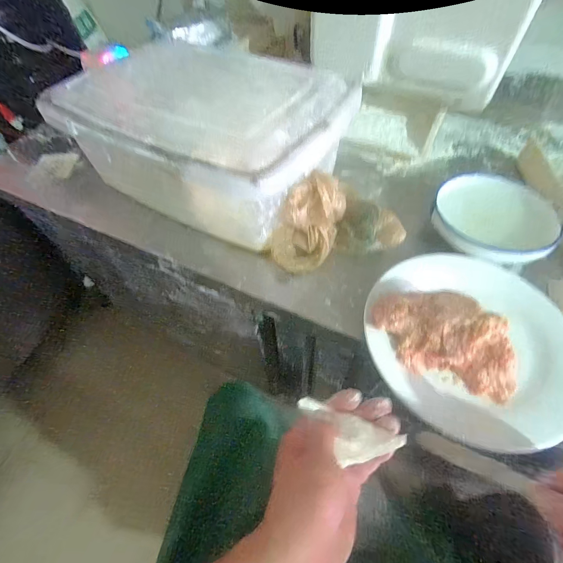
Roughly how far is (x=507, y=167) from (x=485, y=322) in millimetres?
393

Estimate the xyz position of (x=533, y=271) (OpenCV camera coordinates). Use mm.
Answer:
(341, -14, 418)

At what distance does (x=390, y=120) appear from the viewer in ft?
1.92

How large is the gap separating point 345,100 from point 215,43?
43.6 cm

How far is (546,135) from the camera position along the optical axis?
1.920 feet

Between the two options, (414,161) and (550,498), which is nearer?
(550,498)

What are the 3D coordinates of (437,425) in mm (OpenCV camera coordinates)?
(147, 136, 291)

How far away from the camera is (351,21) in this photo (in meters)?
0.48

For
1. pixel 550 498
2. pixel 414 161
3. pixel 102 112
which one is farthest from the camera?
pixel 414 161

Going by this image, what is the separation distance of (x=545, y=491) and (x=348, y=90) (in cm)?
46.9

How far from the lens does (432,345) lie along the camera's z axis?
327mm

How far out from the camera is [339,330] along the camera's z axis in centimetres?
38.0

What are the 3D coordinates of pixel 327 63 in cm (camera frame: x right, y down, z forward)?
(8.0, -37.6, 53.2)

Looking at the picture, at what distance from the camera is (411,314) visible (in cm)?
33.4

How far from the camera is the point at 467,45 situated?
435mm

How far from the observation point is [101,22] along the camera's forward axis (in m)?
1.13

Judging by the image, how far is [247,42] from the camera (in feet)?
2.27

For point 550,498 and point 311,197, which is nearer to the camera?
point 550,498

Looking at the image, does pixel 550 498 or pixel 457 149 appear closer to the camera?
pixel 550 498

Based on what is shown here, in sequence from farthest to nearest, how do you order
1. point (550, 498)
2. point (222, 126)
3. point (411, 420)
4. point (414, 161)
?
point (414, 161), point (222, 126), point (411, 420), point (550, 498)

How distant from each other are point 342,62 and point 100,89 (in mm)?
382

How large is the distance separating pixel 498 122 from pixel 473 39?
24.8 centimetres

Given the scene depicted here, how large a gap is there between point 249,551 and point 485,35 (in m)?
0.65
